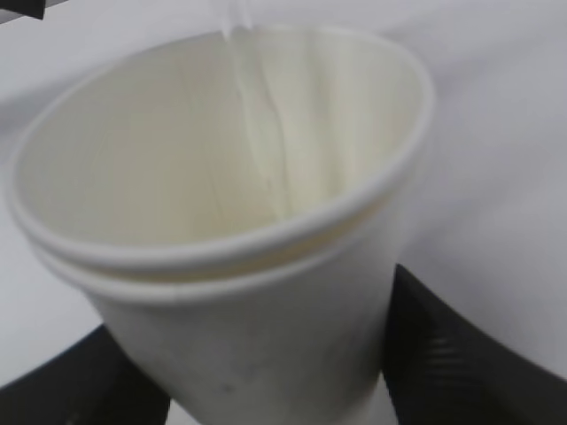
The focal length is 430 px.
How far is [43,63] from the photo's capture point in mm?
433

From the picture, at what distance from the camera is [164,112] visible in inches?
4.17

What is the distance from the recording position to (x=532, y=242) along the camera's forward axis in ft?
0.592

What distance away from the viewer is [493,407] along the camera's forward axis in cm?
6.0

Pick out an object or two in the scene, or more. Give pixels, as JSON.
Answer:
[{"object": "thin stream", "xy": [261, 124]}]

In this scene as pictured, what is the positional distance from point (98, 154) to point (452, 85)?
0.236 meters

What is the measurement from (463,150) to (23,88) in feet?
1.239

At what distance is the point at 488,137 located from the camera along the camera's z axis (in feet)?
0.755

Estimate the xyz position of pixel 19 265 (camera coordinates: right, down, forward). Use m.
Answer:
(-0.141, 0.036, 0.231)

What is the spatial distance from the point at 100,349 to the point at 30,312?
158mm

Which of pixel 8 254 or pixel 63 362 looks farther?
pixel 8 254

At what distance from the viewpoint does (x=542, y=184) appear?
20.1 cm

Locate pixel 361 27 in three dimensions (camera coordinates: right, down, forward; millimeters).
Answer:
(61, -137, 354)

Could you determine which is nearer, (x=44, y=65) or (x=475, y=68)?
(x=475, y=68)

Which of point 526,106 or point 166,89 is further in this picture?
point 526,106

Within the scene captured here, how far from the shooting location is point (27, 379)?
6.9 centimetres

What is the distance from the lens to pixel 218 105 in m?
0.110

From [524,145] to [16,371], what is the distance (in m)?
0.257
